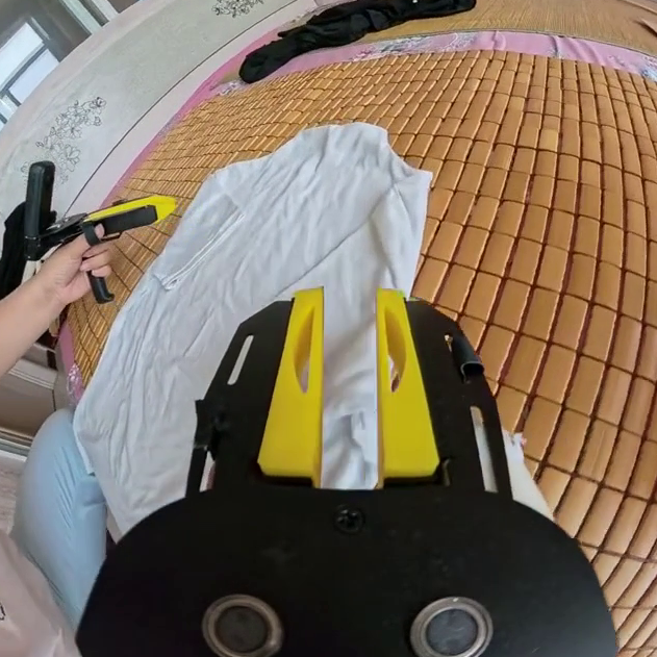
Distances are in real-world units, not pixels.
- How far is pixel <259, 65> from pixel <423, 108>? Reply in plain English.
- In the real scene, pixel <259, 65> and pixel <423, 108> are separated by 652 mm, point to point.
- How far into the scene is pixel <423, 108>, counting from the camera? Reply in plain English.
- Relative to the camera, pixel <423, 108> sits at a depth of 289 mm.
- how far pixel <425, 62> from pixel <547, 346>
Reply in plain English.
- Going straight from pixel <425, 62> to pixel <547, 346> covers 485 mm.
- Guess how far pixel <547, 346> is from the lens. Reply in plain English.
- Measured from the camera, pixel <547, 346> is 162 mm away.
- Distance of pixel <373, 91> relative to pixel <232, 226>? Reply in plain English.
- The distance separating pixel <232, 226> and pixel <373, 91> is roughly 308 mm.
